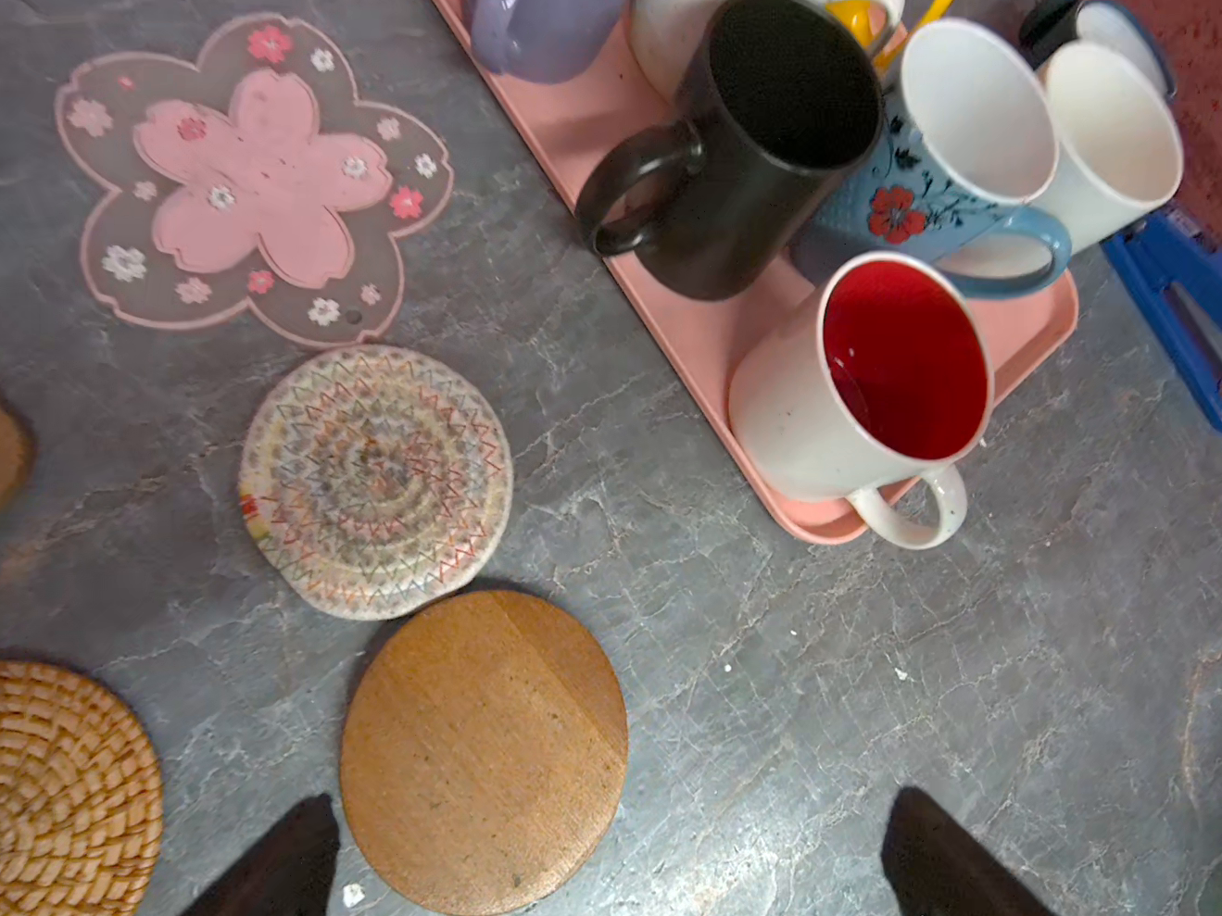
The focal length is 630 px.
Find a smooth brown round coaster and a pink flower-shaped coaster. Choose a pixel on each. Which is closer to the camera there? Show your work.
Smooth brown round coaster: at (485, 750), depth: about 24.0 cm
Pink flower-shaped coaster: at (269, 180), depth: about 27.3 cm
Comparison: 24.0 < 27.3
Closer to the camera: smooth brown round coaster
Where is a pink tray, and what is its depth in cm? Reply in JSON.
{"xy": [572, 118], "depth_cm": 32.6}
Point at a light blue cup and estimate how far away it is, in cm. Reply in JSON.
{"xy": [966, 91], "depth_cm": 28.8}
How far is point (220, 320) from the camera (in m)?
0.255
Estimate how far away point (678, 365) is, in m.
0.301
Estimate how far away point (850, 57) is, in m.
0.261
